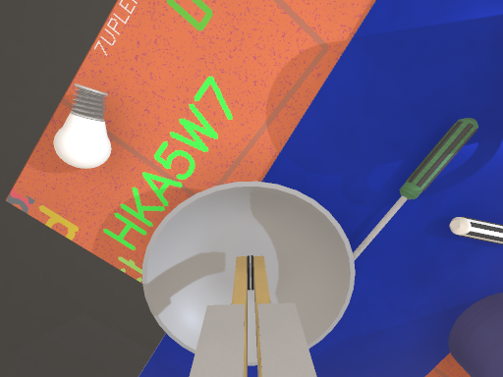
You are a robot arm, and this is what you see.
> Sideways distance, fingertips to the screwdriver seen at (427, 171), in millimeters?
121 millimeters right
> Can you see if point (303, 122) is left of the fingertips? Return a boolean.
false
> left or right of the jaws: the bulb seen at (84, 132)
left
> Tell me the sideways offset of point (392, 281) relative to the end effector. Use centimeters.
12.0 centimeters right
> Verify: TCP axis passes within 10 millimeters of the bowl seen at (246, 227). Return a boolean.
false
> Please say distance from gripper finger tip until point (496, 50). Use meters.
0.215 meters
